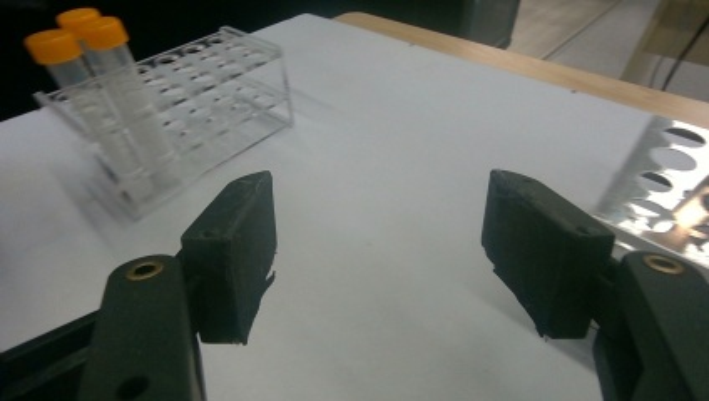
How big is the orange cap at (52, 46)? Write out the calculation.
Actual span: about 2.4 cm
Edge pixels: (31, 54), (76, 39)
Span in pixels = sqrt((76 - 31)^2 + (54 - 39)^2) = 47 px
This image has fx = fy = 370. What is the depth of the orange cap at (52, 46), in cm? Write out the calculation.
Distance from the camera = focal length * actual span / span in pixels = 370 * 2.4 / 47 = 18.9 cm
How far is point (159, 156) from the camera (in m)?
0.26
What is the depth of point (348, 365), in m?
0.18
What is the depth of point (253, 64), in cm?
27.7
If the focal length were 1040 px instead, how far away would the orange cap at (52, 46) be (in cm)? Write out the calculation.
Distance from the camera = focal length * actual span / span in pixels = 1040 * 2.4 / 47 = 53.1 cm
